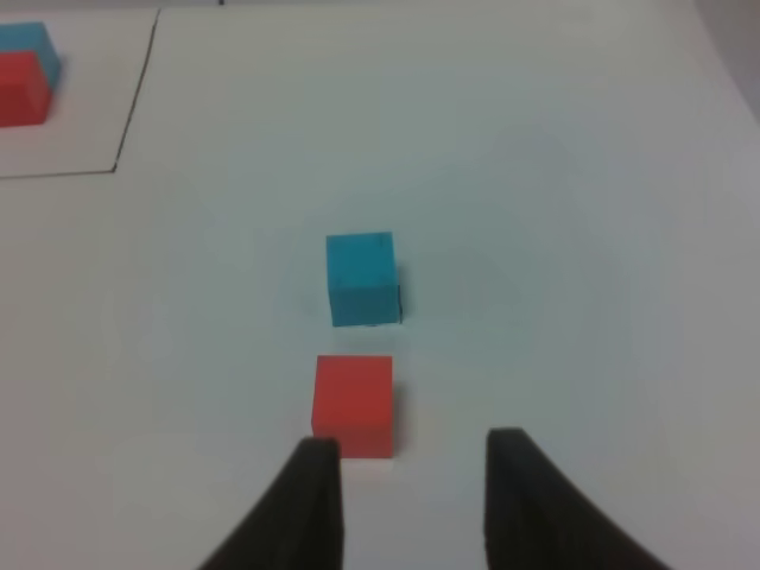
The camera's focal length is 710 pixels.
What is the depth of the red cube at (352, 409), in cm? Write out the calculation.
True size ≈ 5.4 cm
Edge pixels: (352, 355), (352, 457)
Size in the image = 457 - 355 = 102 px
Depth = focal length · true size / size in the image = 710 · 5.4 / 102 = 37.6 cm
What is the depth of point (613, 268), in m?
0.465
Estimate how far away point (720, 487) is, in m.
0.370
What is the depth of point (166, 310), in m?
0.453
